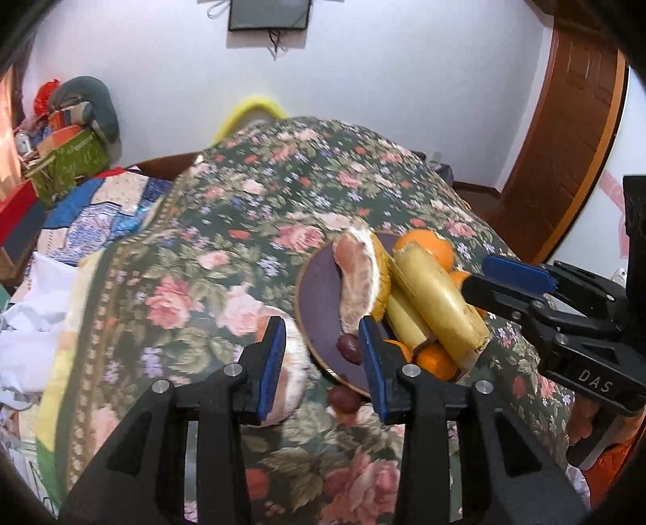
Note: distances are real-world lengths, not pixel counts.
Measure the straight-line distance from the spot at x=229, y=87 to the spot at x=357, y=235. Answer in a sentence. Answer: That's roughly 130.7 centimetres.
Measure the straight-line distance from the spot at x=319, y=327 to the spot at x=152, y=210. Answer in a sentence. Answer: That's roughly 47.0 centimetres.
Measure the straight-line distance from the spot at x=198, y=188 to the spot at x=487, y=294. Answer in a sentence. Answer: That's roughly 48.9 centimetres.
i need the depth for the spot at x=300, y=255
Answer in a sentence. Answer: It's roughly 27.7 centimetres from the lens.
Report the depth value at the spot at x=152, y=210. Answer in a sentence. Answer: That's 44.1 centimetres.
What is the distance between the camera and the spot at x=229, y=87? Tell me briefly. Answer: 102.3 centimetres.
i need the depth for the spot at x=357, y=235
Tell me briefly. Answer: Around 23.7 centimetres.
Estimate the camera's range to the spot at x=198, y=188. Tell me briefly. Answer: About 43.1 centimetres.
